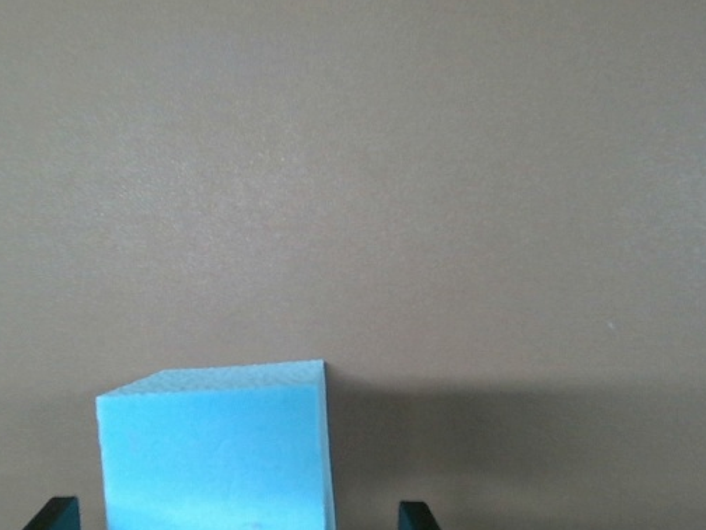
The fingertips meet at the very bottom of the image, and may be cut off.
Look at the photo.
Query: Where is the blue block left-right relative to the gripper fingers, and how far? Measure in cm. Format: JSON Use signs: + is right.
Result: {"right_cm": -0.5}
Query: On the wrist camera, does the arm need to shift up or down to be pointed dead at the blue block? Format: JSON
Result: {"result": "up"}
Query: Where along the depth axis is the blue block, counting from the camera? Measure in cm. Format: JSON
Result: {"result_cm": 13.4}
